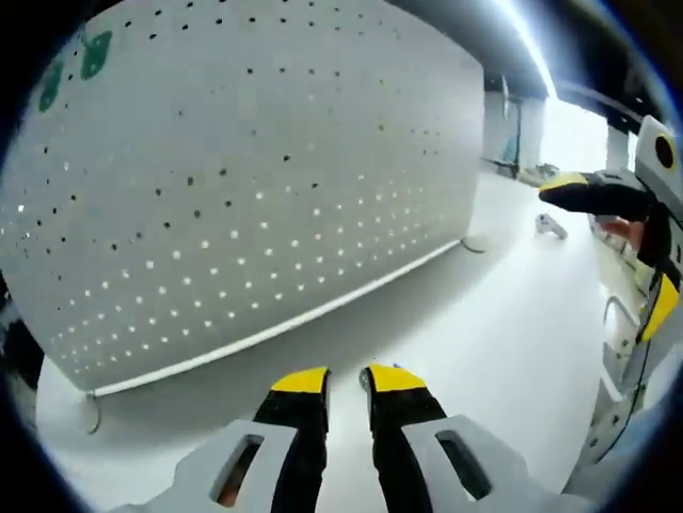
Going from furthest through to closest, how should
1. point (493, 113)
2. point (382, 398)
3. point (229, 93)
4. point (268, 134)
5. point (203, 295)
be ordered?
point (493, 113) → point (203, 295) → point (268, 134) → point (229, 93) → point (382, 398)

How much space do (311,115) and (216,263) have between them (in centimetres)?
14.4

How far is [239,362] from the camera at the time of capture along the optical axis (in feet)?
0.659

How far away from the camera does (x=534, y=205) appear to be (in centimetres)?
73.6

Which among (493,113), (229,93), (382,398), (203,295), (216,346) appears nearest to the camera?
(382,398)

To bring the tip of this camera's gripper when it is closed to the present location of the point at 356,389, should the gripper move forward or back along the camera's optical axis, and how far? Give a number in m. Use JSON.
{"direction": "forward", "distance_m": 0.059}

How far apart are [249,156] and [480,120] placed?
0.396 metres

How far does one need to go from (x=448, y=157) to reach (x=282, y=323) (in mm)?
317

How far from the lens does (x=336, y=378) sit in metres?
0.193

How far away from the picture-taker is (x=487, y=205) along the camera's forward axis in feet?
2.118

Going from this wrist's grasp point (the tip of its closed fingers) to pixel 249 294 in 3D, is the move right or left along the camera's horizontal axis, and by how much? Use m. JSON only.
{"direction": "left", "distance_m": 0.087}

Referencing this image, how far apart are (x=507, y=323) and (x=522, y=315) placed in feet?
0.125

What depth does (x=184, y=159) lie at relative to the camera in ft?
0.382

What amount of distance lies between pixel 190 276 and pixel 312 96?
177 millimetres

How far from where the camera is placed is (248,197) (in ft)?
0.524

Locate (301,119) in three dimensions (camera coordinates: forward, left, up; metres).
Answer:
(0.153, 0.034, 0.113)

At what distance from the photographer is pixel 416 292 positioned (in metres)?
0.298

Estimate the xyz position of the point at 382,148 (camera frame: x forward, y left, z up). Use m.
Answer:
(0.212, -0.039, 0.117)

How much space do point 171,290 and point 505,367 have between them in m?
0.336

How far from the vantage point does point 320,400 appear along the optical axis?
2.87 inches

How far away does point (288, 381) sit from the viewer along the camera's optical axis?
8.8 cm

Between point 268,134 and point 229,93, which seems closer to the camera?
point 229,93

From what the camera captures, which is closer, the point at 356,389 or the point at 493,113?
the point at 356,389

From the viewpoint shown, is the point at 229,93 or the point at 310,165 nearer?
the point at 229,93

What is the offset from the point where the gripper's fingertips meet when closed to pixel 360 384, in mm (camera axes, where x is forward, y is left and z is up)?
(64, -17, -63)

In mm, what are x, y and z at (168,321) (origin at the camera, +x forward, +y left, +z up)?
(155, 160, -54)

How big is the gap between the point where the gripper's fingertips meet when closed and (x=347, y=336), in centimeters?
11.7
